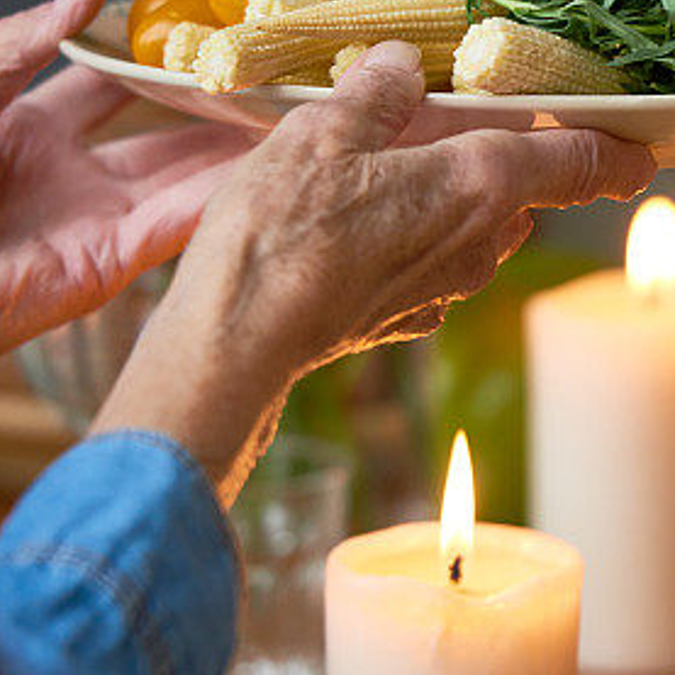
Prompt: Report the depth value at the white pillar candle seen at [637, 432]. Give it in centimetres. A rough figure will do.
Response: 107 cm

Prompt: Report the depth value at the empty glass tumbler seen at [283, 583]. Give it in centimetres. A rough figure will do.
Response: 106 cm

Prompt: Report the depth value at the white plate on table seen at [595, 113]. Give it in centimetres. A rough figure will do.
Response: 85 cm

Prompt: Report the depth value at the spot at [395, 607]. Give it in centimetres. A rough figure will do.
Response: 86 cm

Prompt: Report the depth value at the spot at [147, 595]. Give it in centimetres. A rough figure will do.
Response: 77 cm

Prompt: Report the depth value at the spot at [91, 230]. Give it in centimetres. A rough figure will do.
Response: 102 cm

